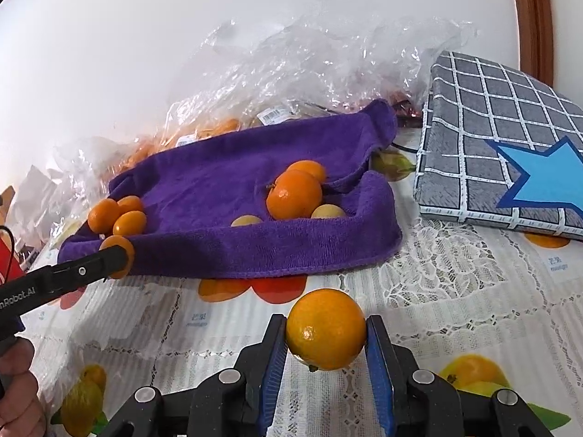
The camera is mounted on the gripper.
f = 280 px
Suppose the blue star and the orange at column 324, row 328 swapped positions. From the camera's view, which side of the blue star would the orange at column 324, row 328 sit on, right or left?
right

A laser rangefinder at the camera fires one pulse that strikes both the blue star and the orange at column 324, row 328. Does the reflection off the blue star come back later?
yes

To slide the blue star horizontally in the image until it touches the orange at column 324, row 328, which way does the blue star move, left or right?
left

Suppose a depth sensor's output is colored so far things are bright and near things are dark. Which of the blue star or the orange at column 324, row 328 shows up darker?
the orange

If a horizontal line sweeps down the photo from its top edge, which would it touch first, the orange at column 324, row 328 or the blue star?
the blue star

